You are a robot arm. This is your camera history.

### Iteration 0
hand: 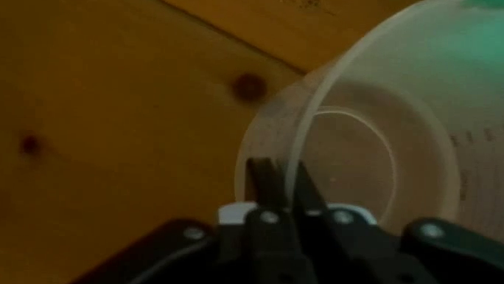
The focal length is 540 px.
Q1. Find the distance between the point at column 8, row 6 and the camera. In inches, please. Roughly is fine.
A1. 11


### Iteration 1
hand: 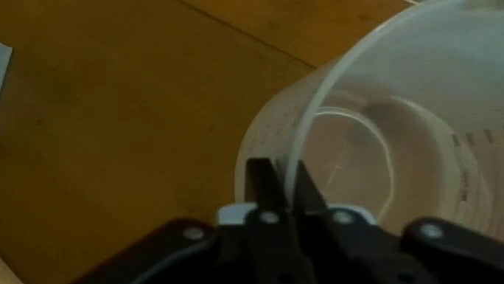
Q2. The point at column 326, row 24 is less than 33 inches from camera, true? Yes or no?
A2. yes

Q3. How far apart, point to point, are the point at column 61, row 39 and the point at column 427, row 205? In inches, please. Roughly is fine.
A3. 18

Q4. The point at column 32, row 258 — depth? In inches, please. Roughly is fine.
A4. 20

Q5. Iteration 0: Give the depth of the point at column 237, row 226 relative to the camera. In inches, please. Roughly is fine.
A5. 5

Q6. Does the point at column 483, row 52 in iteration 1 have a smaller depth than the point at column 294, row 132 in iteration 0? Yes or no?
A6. no

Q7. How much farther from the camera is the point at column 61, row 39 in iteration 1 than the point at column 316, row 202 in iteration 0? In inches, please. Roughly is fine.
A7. 17

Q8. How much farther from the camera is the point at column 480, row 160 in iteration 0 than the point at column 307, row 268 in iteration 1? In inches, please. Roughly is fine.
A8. 5

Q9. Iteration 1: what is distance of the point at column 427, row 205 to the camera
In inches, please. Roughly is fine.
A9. 10

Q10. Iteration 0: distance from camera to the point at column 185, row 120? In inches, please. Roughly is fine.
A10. 12

